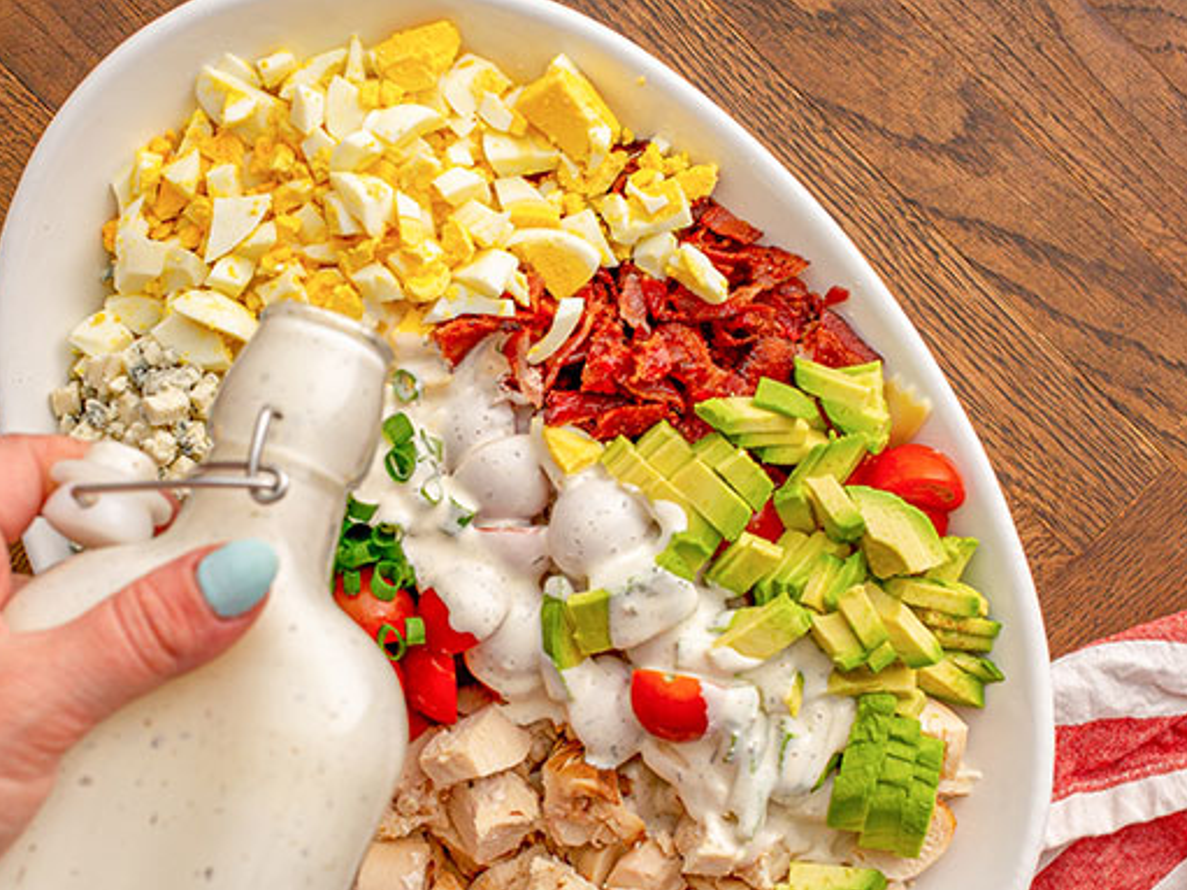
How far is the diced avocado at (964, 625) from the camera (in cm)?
64.6
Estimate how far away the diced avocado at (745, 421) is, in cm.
63.9
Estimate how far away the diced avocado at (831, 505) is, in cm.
63.2
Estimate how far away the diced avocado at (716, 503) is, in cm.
63.1
